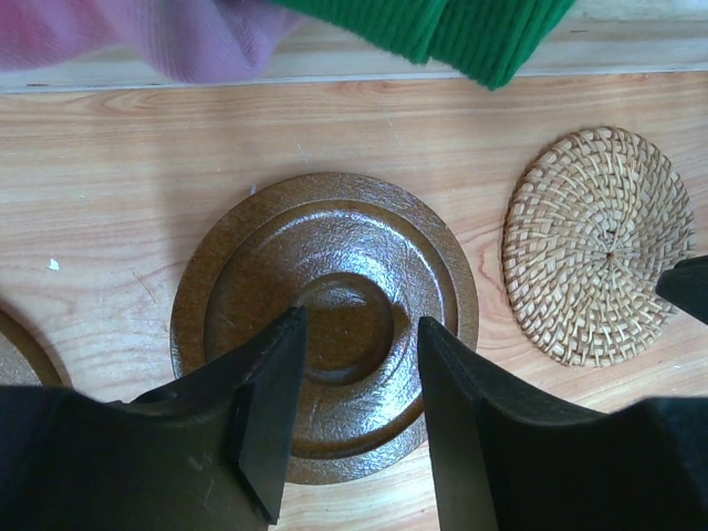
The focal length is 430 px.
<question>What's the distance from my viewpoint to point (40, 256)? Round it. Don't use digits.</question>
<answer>Thirteen centimetres</answer>
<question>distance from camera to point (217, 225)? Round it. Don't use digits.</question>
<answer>Fourteen centimetres</answer>
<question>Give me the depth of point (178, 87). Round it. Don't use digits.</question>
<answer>Fourteen centimetres</answer>
